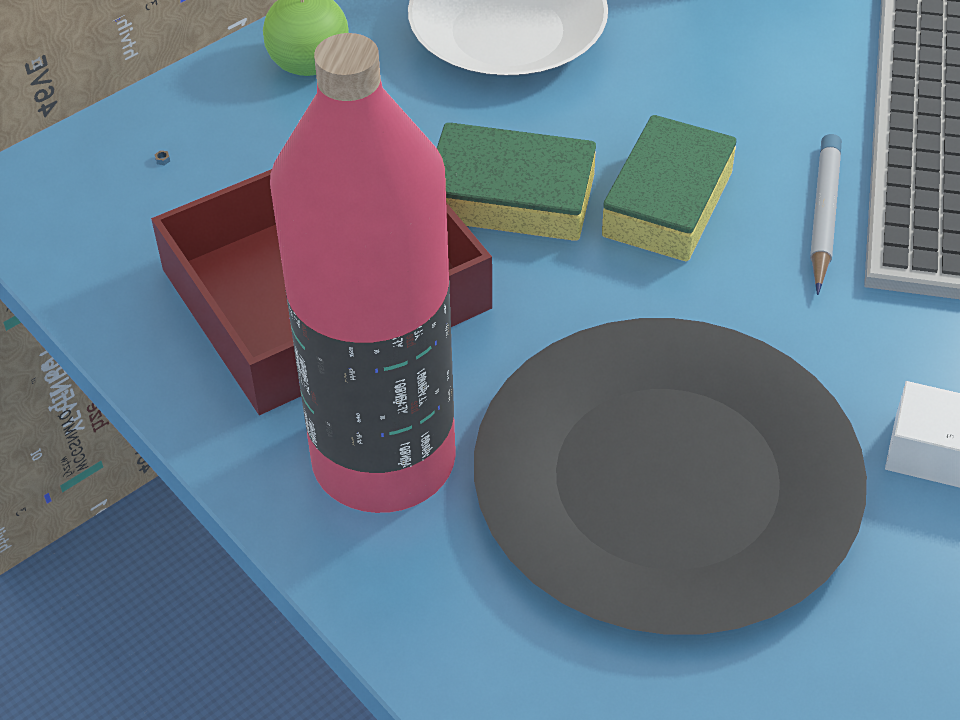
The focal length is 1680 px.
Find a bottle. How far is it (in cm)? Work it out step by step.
Location: (367, 286)
Edges: (284, 276), (448, 269)
Apparent size = √((448 - 284)² + (276 - 269)²) = 164 px
Actual size ≈ 8.6 cm
Depth = focal length · actual size / apparent size = 1680 · 8.6 / 164 = 88.1 cm
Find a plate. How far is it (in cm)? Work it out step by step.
Location: (670, 476)
Edges: (474, 476), (866, 476)
Apparent size = 866 - 474 = 392 px
Actual size ≈ 23.1 cm
Depth = focal length · actual size / apparent size = 1680 · 23.1 / 392 = 99.0 cm
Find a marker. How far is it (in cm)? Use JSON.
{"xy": [825, 207], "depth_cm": 113.2}
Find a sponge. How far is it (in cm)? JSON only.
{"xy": [517, 179], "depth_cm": 112.9}
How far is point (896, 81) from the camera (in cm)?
120.9
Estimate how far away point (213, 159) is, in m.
1.19
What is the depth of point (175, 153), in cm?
119.4
